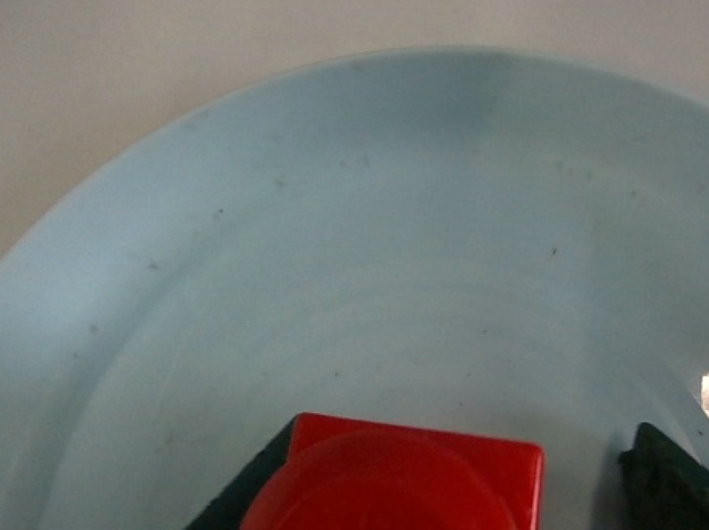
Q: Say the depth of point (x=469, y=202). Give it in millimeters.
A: 122
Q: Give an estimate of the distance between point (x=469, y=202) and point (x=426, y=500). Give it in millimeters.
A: 72
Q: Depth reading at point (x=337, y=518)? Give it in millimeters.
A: 62
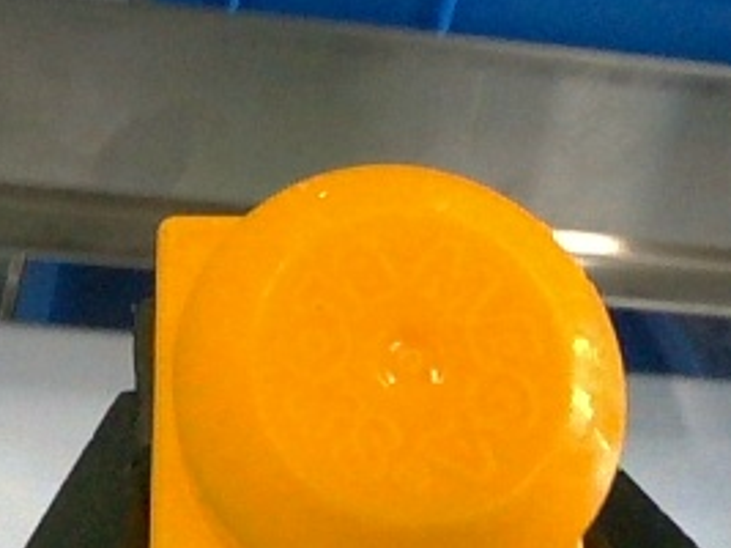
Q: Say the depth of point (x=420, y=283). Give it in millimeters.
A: 72
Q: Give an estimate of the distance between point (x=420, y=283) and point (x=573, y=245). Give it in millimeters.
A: 328
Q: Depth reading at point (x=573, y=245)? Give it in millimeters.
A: 393
